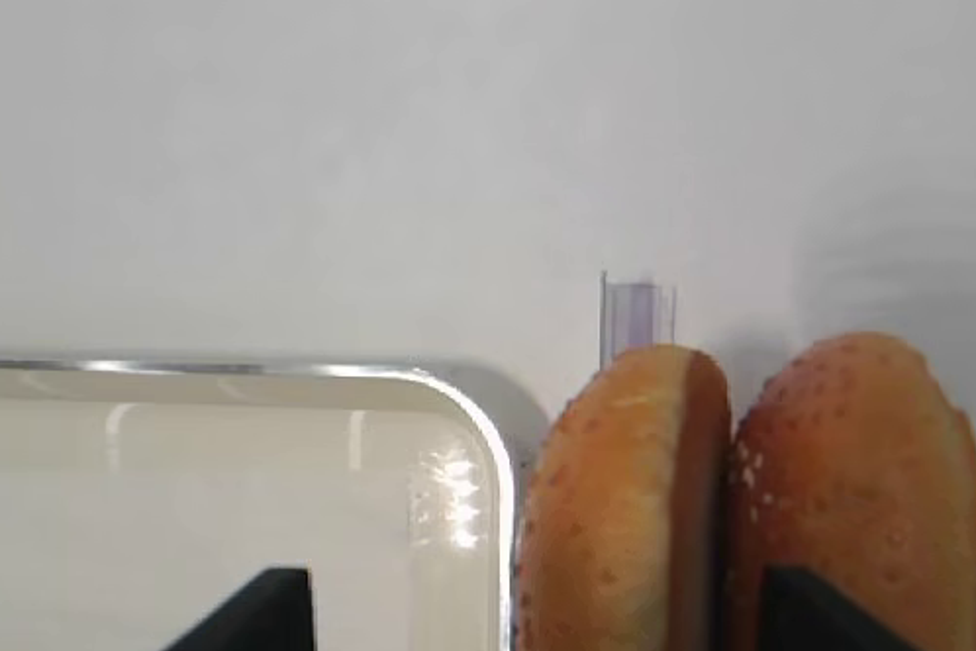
Input: Looking at the image, are the gripper's fingertips to the left or to the right of the domed golden-brown speckled top bun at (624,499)?
Output: left
Input: To reach the tray at (93,502), does the domed golden-brown speckled top bun need to go left or right, judging by the image?
Output: left
Input: The gripper should steer clear of the domed golden-brown speckled top bun. Does that mean moving down or up in the image?
Output: down
Input: is the domed golden-brown speckled top bun farther from the camera than the tray at (93,502) or closer? one word please
Output: closer
